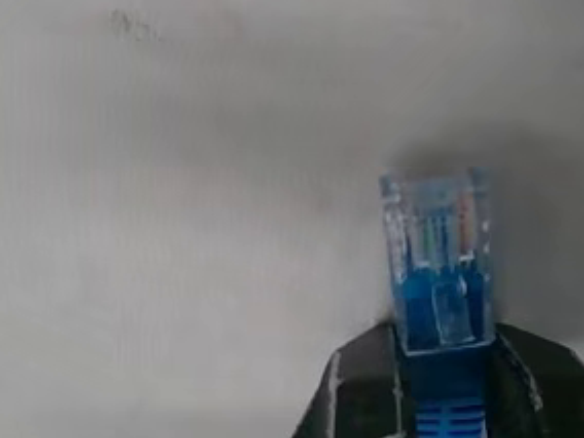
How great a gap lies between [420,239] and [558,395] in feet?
0.089

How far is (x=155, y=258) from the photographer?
99mm

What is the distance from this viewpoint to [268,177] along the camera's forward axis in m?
0.094

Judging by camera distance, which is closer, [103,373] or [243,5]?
[243,5]

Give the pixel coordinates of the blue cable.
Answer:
[439,311]

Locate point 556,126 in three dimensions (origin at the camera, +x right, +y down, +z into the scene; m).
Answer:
(0.030, -0.010, 0.090)

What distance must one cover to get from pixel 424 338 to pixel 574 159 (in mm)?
27

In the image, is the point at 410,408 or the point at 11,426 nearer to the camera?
the point at 410,408

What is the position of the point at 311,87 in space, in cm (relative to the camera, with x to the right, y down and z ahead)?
(0.2, -1.4, 8.9)

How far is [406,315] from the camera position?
9.3cm

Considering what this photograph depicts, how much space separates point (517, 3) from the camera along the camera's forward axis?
8.5 cm

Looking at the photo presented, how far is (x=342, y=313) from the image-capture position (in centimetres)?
10.2

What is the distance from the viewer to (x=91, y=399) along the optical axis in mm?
110

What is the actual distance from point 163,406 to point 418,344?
0.126ft

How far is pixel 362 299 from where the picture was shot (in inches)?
3.97

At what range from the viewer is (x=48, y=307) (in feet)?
0.341
